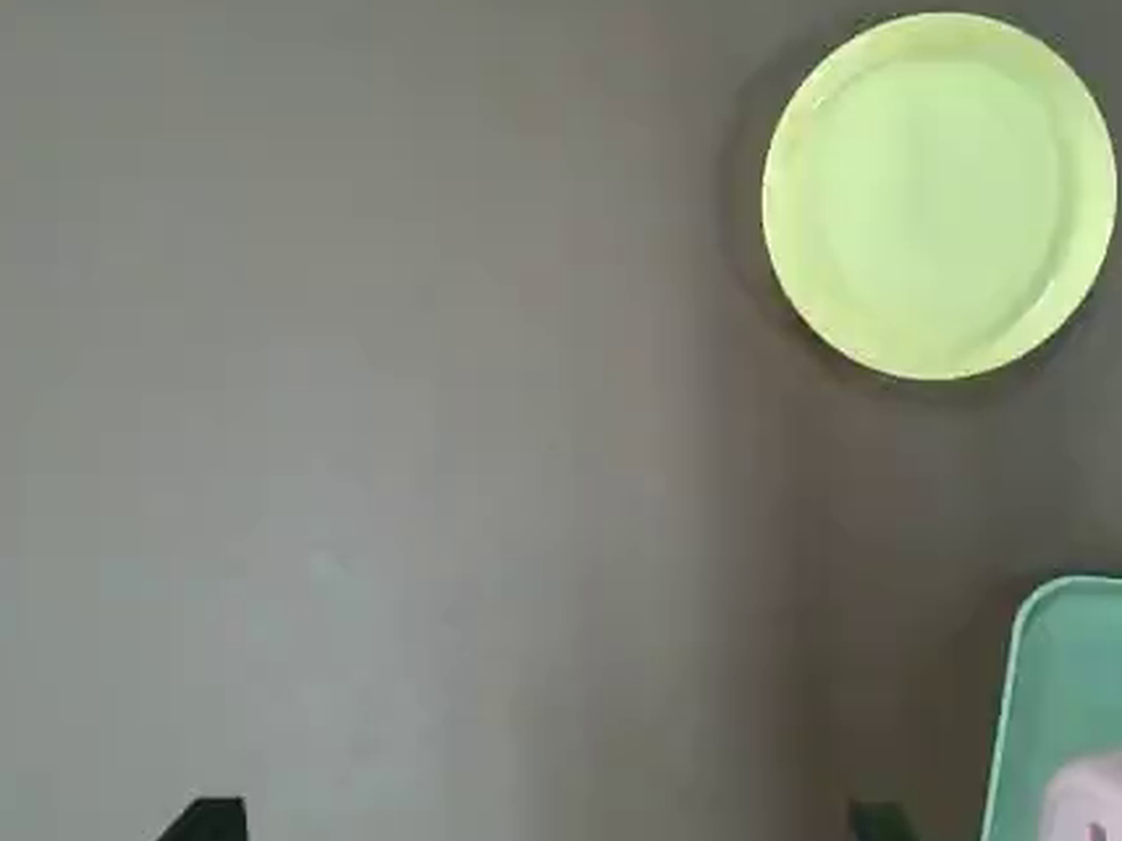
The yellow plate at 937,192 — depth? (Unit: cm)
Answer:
53.9 centimetres
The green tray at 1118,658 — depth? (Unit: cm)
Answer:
57.2 centimetres
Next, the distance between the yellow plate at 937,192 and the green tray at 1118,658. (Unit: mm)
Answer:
280 millimetres
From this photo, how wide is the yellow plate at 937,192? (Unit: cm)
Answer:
18.5 centimetres
